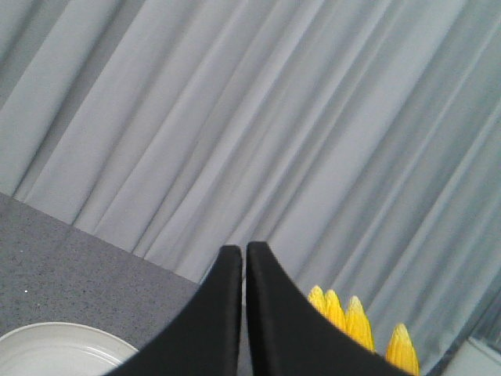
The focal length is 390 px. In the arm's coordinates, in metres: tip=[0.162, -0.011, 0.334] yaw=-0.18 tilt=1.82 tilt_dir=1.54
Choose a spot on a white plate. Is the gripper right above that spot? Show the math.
White plate: at (44, 348)
Spot straight below the gripper: below the image
Gap right in the image ≈ -0.078 m
Gap up in the image ≈ 0.274 m
Image right, in the arm's axes = (cos(yaw), sin(yaw)) = (cos(-0.18), sin(-0.18)) = (0.984, -0.179)
Image up, in the arm's axes = (-sin(yaw), cos(yaw)) = (0.179, 0.984)
Move = gap right × image right + gap up × image up = -0.078 × (0.984, -0.179) + 0.274 × (0.179, 0.984) = (-0.028, 0.284) m
Target = tip + move = (0.162, -0.011) + (-0.028, 0.284) = (0.134, 0.273) m
Length of the move = √((-0.028)² + 0.284²) = 0.285 m
Lined up (within 0.02 m)? 0.285 ≥ 0.02, so no
